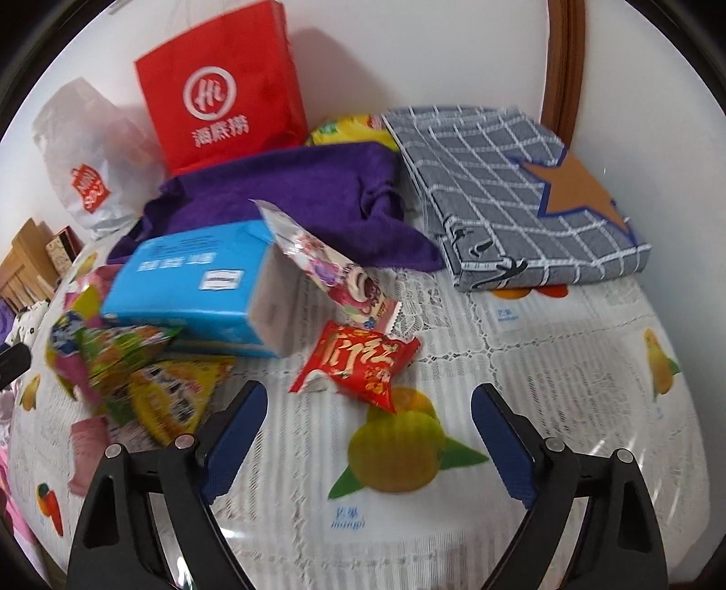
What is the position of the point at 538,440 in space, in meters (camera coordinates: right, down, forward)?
(0.051, 0.040, 0.067)

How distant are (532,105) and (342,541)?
665mm

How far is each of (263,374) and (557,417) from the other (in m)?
0.194

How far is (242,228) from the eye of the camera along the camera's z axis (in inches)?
6.90

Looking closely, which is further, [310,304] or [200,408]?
[310,304]

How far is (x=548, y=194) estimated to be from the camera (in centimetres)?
25.3

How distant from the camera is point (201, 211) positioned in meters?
0.312

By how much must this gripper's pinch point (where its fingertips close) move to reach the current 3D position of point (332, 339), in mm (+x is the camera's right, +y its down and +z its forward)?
(-22, -18, 35)

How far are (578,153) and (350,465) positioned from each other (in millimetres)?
601

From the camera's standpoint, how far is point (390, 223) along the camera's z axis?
0.673 ft

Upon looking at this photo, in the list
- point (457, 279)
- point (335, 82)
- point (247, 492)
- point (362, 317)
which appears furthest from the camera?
point (335, 82)

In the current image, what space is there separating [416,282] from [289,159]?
0.266m

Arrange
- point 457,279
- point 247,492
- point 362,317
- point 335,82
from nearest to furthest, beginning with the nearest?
point 247,492 < point 362,317 < point 457,279 < point 335,82

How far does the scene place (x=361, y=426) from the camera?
14.9 centimetres

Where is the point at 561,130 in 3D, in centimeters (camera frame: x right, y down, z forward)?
(37.2, -34.5, 36.1)

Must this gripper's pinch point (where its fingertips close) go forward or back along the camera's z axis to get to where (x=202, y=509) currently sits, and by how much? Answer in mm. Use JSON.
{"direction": "back", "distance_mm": 87}

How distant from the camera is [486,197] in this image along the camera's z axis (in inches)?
9.33

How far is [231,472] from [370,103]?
0.512 metres

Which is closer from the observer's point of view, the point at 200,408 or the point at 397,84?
the point at 200,408

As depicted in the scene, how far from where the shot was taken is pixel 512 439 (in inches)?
2.78

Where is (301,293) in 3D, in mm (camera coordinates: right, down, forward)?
(-52, -12, 213)

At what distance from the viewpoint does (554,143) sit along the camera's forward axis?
28.4 centimetres

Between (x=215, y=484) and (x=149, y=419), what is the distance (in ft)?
0.281

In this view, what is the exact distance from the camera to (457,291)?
20.5 centimetres

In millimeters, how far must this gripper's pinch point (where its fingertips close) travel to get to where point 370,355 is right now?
24

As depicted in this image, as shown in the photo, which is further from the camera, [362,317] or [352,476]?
[362,317]

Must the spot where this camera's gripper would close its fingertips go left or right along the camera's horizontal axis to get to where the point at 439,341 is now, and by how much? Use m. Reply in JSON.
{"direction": "right", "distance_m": 0.046}
